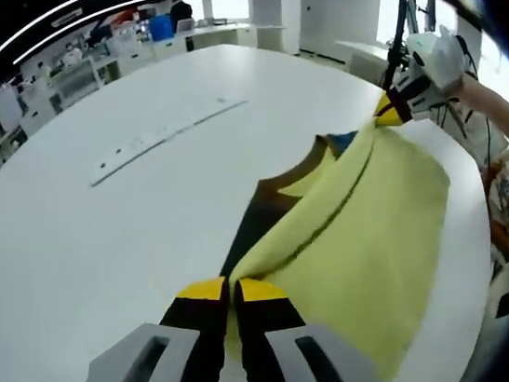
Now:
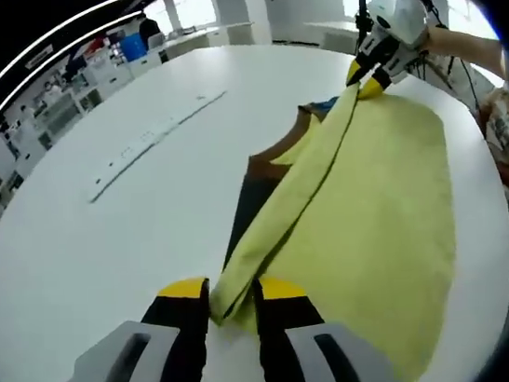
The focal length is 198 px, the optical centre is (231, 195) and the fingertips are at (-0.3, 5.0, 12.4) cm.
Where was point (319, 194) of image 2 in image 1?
[324, 233]
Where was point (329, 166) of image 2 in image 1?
[339, 207]
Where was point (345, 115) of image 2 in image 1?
[362, 156]
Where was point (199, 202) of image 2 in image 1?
[202, 215]
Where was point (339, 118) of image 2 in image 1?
[355, 159]
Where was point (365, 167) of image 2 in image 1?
[366, 216]
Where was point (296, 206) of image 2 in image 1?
[300, 238]
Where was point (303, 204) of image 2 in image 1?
[308, 238]
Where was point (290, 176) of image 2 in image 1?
[299, 208]
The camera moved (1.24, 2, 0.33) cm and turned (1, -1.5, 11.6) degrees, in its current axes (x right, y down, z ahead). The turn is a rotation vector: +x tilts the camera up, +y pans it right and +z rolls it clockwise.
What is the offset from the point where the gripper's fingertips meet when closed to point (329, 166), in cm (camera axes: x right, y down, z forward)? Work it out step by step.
Same point in image 1: (339, 207)
Lens distortion: too large to triangulate
Depth ≈ 16.6 cm
Right of the camera ≈ 9.1 cm
Down from the camera ≈ -2.7 cm
Offset = (right, down, depth) − fingertips = (9.1, -2.7, 16.6) − (-0.3, 5.0, 12.4) = (9.4, -7.7, 4.2) cm
If I closed now, would that point be between the fingertips? no
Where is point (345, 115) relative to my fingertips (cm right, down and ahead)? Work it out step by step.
Same point in image 1: (362, 156)
Lens distortion: too large to triangulate
Depth ≈ 20.4 cm
Right of the camera ≈ 14.4 cm
Down from the camera ≈ -10.0 cm
Offset = (right, down, depth) − fingertips = (14.4, -10.0, 20.4) − (-0.3, 5.0, 12.4) = (14.7, -15.0, 8.0) cm
If I closed now, would that point be between the fingertips? no
